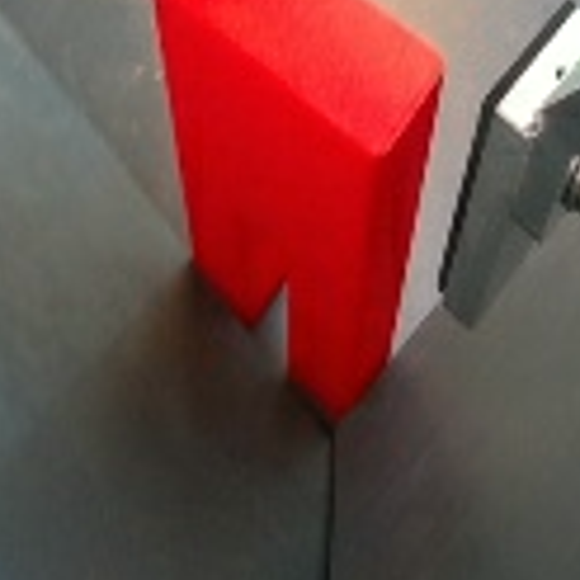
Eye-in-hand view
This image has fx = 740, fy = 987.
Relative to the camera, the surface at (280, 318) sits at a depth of 235 mm.
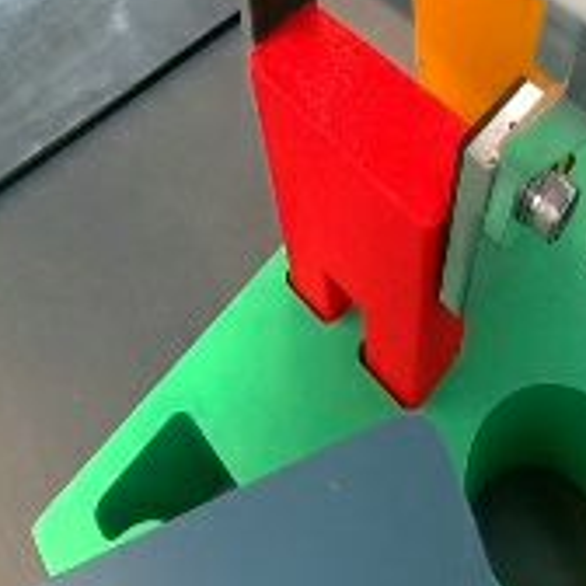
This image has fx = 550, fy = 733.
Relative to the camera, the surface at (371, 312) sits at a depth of 166 mm.
